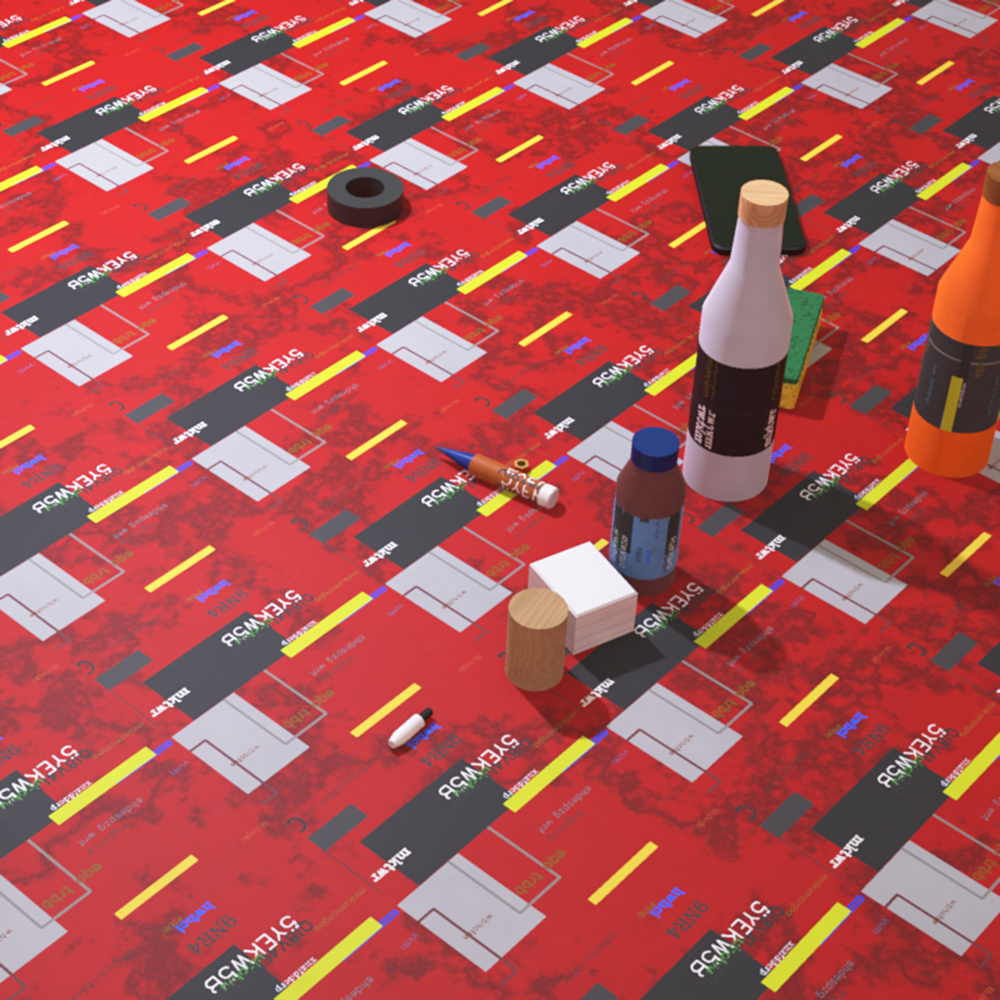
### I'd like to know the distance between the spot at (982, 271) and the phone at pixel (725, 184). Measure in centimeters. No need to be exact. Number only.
41

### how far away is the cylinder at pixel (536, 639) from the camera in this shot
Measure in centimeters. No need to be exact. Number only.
125

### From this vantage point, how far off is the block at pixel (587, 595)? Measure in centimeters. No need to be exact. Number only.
129

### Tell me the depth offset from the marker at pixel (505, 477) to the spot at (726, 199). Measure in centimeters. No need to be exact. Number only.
29

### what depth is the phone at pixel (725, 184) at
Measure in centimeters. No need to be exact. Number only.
172

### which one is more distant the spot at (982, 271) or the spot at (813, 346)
spot at (813, 346)

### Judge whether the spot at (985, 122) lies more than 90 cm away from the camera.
Yes.

